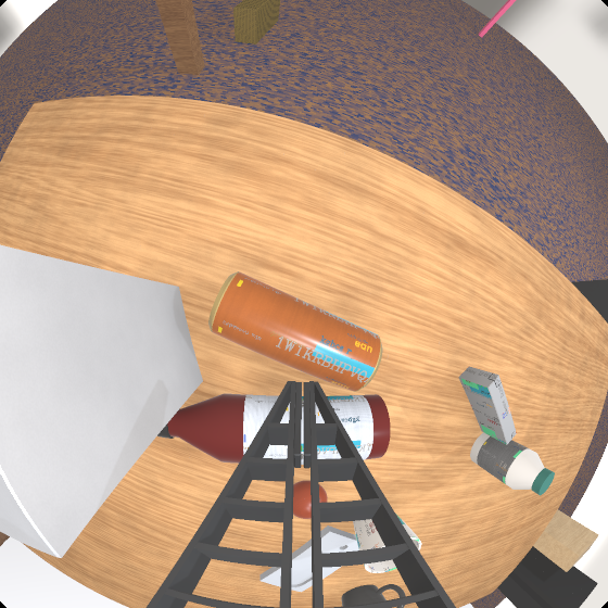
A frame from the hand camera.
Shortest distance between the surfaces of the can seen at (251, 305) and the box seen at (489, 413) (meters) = 0.13
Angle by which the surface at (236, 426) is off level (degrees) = 30
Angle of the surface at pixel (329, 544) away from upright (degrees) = 90
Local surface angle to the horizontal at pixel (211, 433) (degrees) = 28
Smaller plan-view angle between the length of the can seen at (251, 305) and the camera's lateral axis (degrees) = 24
